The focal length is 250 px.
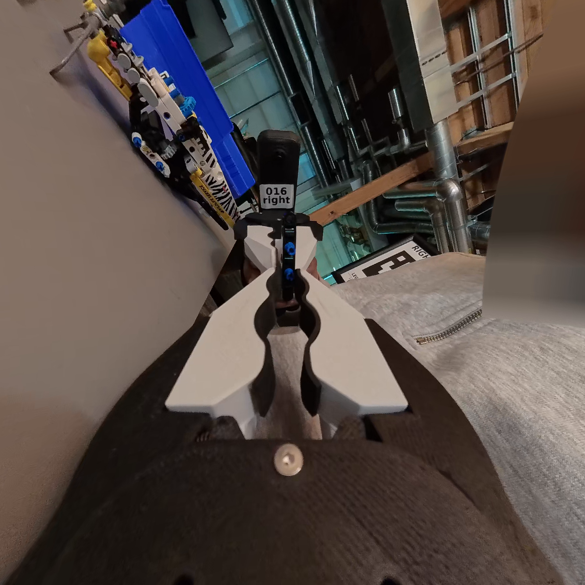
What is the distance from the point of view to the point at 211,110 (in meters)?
0.429

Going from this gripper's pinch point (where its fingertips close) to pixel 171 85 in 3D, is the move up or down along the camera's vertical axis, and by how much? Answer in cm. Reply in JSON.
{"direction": "up", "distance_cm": 18.9}

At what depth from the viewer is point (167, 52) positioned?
0.435 m

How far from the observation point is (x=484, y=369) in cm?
15.6

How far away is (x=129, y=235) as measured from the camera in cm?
13.9

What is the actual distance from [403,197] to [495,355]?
340.0 centimetres

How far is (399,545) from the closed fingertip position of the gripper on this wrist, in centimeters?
12.7

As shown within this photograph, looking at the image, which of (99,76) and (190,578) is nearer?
(190,578)

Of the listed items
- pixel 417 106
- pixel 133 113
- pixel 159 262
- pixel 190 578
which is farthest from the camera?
pixel 417 106

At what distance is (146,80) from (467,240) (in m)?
3.007

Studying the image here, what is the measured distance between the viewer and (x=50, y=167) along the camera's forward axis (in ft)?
0.349

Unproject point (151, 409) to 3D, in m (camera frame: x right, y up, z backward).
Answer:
(-0.036, -0.030, -0.063)

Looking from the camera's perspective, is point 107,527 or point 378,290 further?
point 378,290

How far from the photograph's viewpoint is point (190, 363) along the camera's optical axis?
75 millimetres

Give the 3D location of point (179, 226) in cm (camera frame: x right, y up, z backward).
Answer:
(-10.4, 6.0, -22.6)

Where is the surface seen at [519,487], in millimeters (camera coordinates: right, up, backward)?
(103, -89, -112)

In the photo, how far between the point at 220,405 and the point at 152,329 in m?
0.073

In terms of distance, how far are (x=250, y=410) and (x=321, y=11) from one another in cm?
566.5

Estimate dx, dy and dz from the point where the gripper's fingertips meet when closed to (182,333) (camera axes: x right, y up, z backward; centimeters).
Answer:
(-6.3, -3.8, 1.3)

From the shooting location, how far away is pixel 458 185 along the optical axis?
7.637 ft

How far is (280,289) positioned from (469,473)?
10.1 cm

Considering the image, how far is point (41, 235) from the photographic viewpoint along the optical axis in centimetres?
8.6

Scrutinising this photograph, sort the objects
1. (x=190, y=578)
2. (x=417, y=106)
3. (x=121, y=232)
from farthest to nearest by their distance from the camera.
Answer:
(x=417, y=106) > (x=121, y=232) > (x=190, y=578)

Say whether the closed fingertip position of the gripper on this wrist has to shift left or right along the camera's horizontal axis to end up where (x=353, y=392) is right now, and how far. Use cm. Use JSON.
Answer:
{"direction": "right", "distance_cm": 1.7}

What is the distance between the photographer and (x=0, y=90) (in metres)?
0.101

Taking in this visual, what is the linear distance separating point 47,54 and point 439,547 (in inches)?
11.13

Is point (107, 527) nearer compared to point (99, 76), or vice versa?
point (107, 527)
